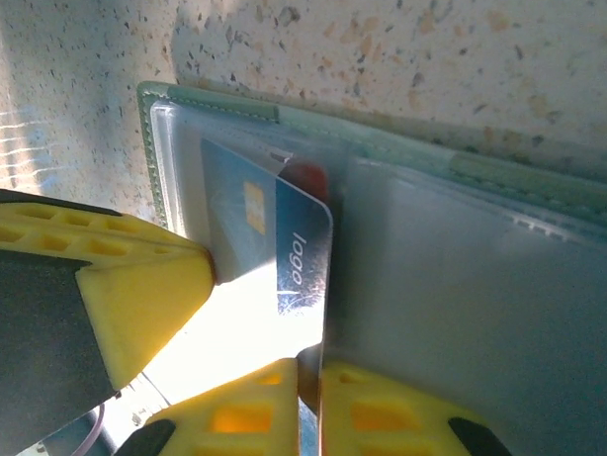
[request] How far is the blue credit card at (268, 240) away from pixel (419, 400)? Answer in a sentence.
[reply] A string stretched from the blue credit card at (268, 240) to pixel (419, 400) would measure 4.9 centimeters.
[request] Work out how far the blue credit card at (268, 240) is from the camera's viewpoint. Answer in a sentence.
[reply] From the viewpoint of this photo, the blue credit card at (268, 240) is 9.5 centimeters away.
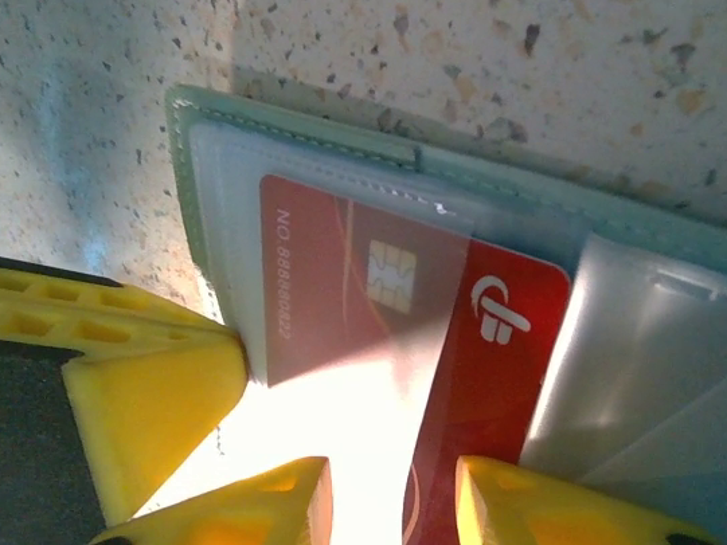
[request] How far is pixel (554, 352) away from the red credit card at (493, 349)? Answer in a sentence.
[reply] A string stretched from pixel (554, 352) to the red credit card at (493, 349) would measure 0.9 centimeters.
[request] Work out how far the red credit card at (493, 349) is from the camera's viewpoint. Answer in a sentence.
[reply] From the viewpoint of this photo, the red credit card at (493, 349) is 7.7 centimeters away.
